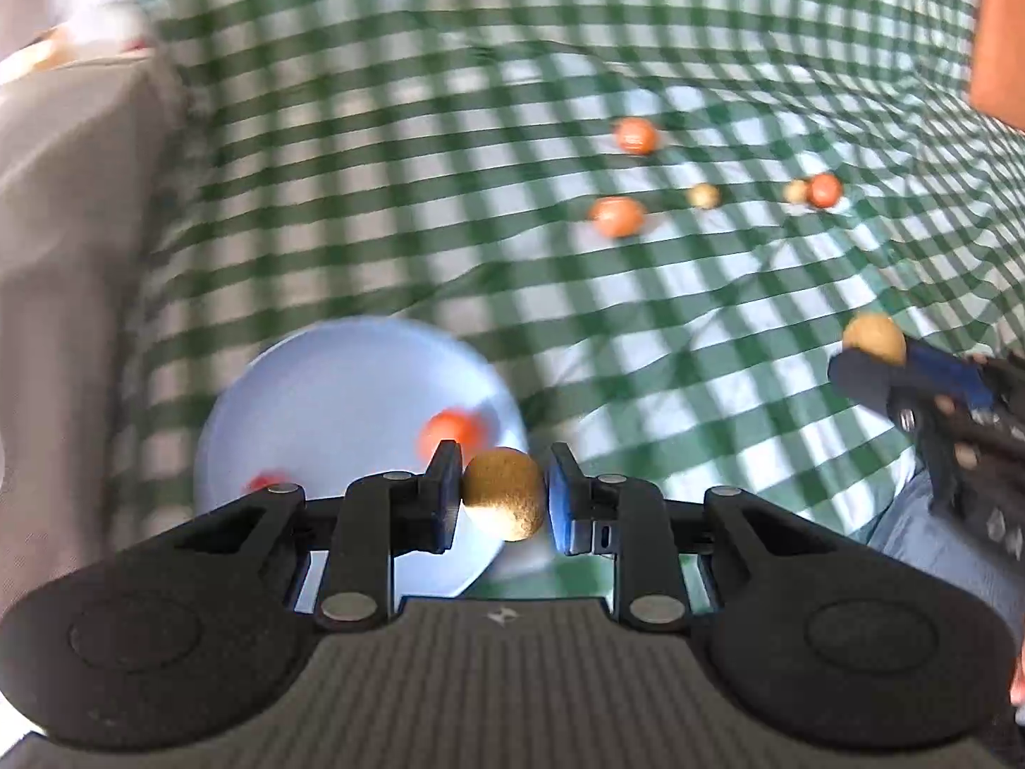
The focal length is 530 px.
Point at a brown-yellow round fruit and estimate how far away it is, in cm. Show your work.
Location: (504, 485)
Edge pixels: (504, 447), (504, 540)
Span in pixels = 540 - 447 = 93 px
True span ~ 2.4 cm
Distance = focal length * true span / span in pixels = 530 * 2.4 / 93 = 13.7 cm
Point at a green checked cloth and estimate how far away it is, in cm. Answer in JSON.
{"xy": [409, 51], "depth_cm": 51.0}
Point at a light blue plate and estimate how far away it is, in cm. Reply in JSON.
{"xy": [335, 405], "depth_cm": 32.8}
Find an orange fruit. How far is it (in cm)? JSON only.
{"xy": [636, 134], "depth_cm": 47.4}
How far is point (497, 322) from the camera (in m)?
0.38
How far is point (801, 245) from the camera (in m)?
0.45
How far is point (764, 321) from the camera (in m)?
0.40
